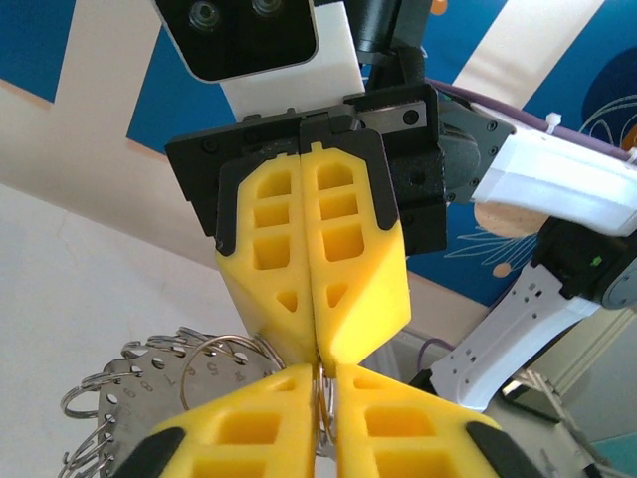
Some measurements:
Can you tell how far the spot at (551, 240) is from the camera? 0.398 metres
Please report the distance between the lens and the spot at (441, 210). 0.157 metres
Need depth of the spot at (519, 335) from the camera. 0.415 metres
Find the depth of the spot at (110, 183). 0.666 metres
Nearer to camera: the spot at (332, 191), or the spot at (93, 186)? the spot at (332, 191)
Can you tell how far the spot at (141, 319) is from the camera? 0.523 metres
